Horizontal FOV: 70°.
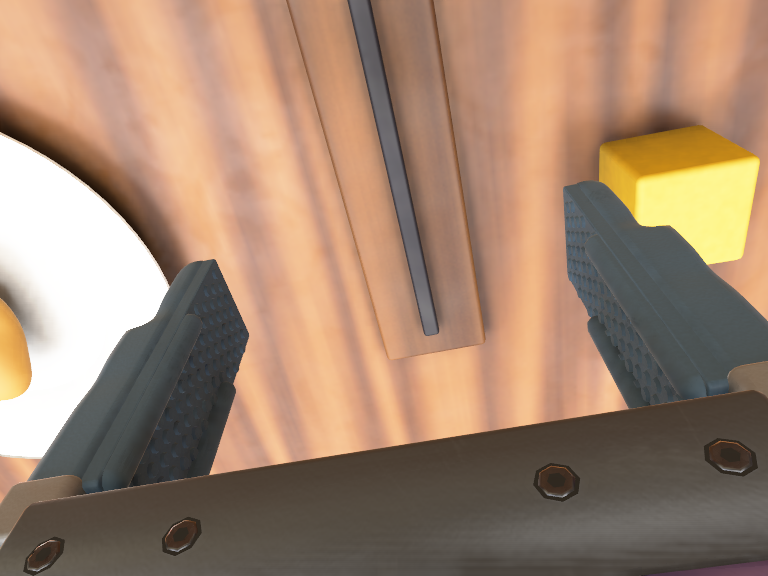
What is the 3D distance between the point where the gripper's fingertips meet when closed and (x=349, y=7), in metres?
0.127

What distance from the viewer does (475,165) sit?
275 mm

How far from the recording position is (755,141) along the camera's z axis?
27.0 cm

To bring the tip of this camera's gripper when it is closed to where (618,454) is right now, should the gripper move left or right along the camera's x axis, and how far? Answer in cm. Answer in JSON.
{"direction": "right", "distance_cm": 2.3}

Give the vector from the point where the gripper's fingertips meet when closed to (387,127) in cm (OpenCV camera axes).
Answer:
(-0.1, -6.6, 9.1)

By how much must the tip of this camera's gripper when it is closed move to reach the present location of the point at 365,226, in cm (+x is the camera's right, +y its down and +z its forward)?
(-1.2, -2.5, 12.6)

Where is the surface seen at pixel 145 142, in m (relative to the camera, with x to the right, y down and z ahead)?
(-0.117, -0.071, 0.267)

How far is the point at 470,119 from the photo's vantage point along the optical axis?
0.862 ft

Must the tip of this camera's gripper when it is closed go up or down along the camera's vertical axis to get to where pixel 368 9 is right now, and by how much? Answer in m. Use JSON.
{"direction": "up", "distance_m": 0.106}

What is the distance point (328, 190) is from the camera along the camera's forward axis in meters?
0.282

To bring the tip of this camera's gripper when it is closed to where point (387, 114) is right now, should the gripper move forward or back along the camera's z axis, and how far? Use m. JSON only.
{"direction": "forward", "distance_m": 0.088}

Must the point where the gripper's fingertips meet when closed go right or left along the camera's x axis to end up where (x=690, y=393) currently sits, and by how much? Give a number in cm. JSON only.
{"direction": "right", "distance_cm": 4.2}

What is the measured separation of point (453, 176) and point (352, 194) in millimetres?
50

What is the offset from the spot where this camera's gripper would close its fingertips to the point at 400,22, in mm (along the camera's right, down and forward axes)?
(4, -106, 76)

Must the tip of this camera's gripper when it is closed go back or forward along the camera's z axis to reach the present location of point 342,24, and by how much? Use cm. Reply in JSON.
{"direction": "forward", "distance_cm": 7.6}

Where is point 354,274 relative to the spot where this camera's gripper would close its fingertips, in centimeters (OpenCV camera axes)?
(-1.9, -0.2, 15.5)

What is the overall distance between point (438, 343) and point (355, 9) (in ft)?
0.597

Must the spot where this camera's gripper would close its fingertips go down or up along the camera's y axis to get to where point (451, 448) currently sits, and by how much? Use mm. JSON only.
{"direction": "down", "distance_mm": 25}

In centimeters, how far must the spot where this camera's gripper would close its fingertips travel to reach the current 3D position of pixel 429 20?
13.1

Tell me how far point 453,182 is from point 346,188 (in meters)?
0.053
